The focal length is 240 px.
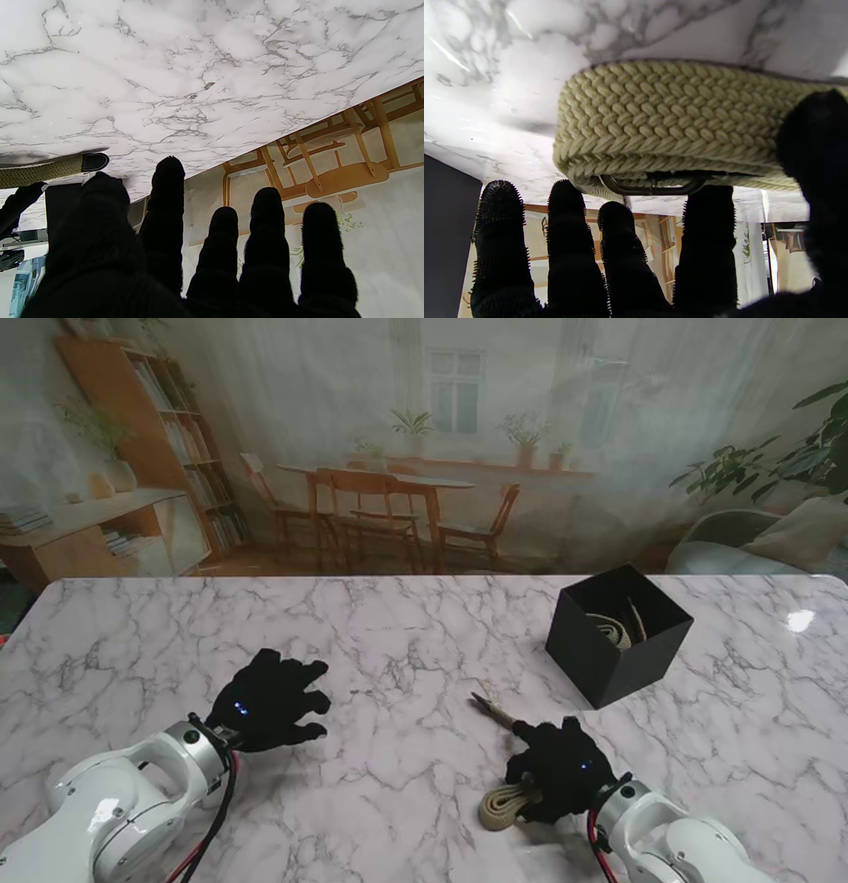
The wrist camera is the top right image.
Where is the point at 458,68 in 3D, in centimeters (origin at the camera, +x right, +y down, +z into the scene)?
(-6.5, -3.3, 8.7)

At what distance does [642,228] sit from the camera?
0.89 m

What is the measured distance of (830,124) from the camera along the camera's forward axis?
58 millimetres

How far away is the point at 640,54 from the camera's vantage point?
7.2 cm

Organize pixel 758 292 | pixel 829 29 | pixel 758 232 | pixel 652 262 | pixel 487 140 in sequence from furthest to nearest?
pixel 758 232 > pixel 758 292 > pixel 652 262 > pixel 487 140 > pixel 829 29

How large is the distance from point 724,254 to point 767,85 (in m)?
0.07

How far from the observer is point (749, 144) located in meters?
0.07

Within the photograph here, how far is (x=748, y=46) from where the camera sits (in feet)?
0.25

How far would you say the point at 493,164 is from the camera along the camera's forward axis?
0.693ft

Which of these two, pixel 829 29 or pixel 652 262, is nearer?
pixel 829 29

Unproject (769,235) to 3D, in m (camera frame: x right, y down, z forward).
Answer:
(1.085, 0.616, 1.956)

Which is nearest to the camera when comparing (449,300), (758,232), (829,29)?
(829,29)

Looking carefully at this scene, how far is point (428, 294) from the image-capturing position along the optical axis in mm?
193

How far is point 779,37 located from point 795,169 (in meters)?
0.04

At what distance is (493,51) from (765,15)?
84 mm

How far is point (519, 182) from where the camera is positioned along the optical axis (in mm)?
281

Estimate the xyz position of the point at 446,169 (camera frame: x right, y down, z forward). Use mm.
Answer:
(-168, 9, 211)

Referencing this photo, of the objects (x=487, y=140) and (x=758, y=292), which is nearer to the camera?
(x=487, y=140)

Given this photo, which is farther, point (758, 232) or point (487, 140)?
point (758, 232)

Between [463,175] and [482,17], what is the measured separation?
223mm

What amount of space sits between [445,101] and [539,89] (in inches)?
1.91

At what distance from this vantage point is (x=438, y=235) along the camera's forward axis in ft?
0.67

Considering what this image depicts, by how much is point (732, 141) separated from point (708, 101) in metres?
0.01
